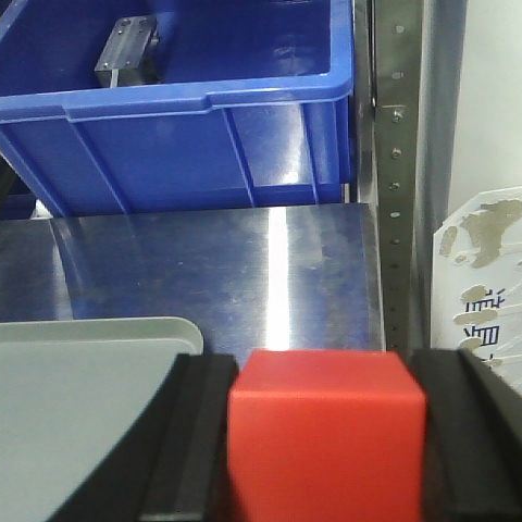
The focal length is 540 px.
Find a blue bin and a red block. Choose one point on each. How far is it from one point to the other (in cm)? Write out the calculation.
Blue bin: at (243, 125), depth ≈ 48.3 cm
Red block: at (327, 423), depth ≈ 9.2 cm
Gap across the image ≈ 15.2 cm
Depth gap = 48.3 - 9.2 = 39.1 cm
Total distance = √(gap across the image² + depth gap²) = √(15.2² + 39.1²) = 42.0 cm
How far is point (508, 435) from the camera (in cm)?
8.5
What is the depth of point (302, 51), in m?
0.754
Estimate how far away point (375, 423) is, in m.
0.093
